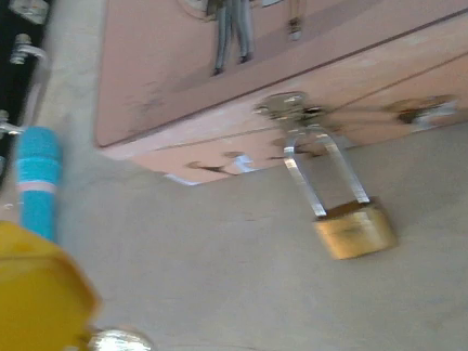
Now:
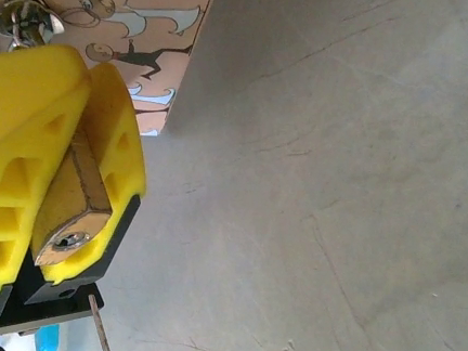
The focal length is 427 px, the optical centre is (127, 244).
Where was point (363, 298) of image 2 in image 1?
[433, 308]
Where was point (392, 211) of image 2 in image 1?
[458, 251]
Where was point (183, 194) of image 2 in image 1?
[242, 221]
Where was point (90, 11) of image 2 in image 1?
moved
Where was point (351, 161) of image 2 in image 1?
[423, 215]
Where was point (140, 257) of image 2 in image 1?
[180, 271]
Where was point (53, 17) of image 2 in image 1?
moved
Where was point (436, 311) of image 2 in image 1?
out of view
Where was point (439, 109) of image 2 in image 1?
out of view
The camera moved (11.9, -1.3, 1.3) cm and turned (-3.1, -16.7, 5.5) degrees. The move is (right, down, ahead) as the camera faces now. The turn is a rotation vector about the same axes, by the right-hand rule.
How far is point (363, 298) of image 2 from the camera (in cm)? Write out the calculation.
Same point in image 1: (433, 308)
Lens distortion: small
Corrected for the turn = (433, 308) rotated by (3.1, 16.7, -5.5) degrees = (683, 255)
Shift in x = 683 - 363 = 320 px
Pixels from centre = 683 - 127 = 556 px
Depth = (focal length · move right - pixels from centre · move ahead) / shift = (427 · 11.9 - 556 · 1.3) / 320 = (5081.3 - 722.8) / 320 = 4358.5 / 320 = 13.6 cm
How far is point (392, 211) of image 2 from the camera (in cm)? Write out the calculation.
Same point in image 1: (458, 251)
Lens distortion: too large to triangulate
Depth ≈ 12.6 cm
